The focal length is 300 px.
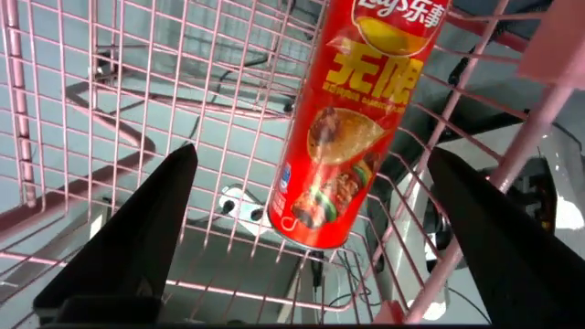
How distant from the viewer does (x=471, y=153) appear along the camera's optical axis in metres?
0.68

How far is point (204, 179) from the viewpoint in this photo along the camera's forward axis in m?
0.99

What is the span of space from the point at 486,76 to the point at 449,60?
0.13 metres

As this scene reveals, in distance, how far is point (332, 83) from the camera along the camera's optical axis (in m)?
0.18

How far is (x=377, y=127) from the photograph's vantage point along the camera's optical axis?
18.2 centimetres

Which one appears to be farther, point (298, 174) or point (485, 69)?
point (485, 69)

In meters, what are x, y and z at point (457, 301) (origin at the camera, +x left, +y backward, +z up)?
(-0.655, -1.185, -0.533)

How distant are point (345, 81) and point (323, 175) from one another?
0.06 metres

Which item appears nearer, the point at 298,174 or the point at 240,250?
the point at 298,174

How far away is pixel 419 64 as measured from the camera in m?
0.17

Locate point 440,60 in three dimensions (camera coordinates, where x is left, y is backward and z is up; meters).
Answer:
(-0.391, -0.794, 0.284)

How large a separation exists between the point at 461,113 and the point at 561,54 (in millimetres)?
799

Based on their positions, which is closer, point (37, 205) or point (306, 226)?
point (306, 226)

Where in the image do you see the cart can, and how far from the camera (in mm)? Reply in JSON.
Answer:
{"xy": [352, 137], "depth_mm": 183}

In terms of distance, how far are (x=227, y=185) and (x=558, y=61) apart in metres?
0.94

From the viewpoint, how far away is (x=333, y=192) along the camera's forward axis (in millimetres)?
198

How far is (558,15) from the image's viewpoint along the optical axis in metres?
0.12

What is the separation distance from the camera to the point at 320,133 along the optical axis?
18.8cm
